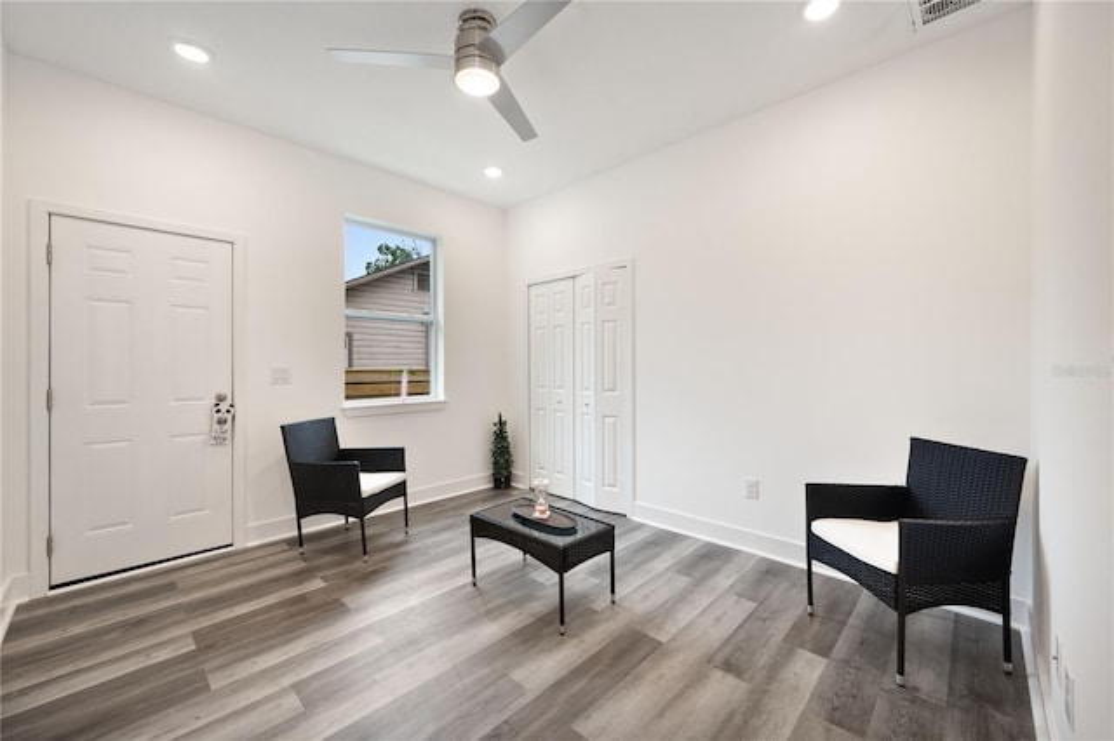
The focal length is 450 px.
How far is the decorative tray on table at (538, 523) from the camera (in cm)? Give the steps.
Edge pixels: (511, 514), (576, 527)
True size ~ 37.4 cm
Size in the image = sqrt((576 - 511)**2 + (527 - 514)**2) = 66 px
Distance from the camera = focal length * true size / size in the image = 450 * 37.4 / 66 = 255.0 cm
